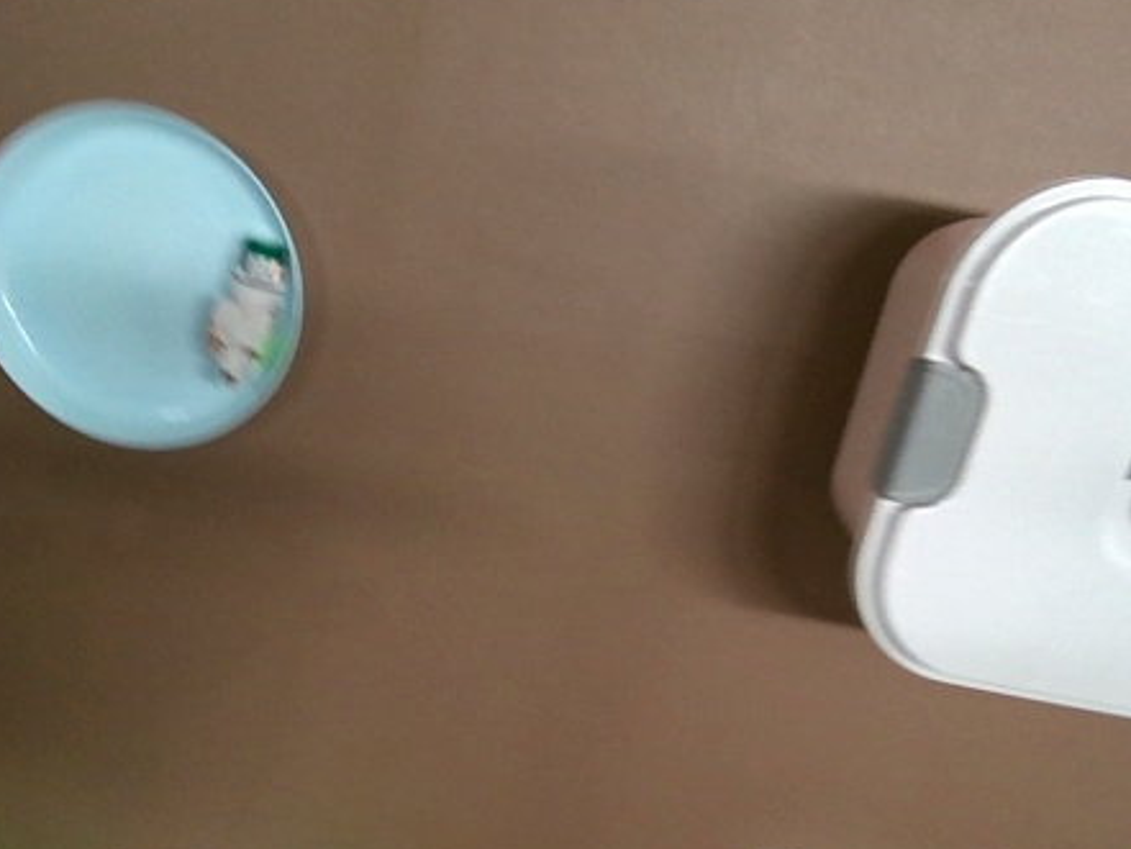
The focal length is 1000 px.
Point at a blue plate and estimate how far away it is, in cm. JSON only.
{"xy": [111, 214], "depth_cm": 55.0}
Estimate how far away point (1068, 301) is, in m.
0.422
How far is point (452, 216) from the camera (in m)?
0.553
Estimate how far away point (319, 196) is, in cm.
54.9
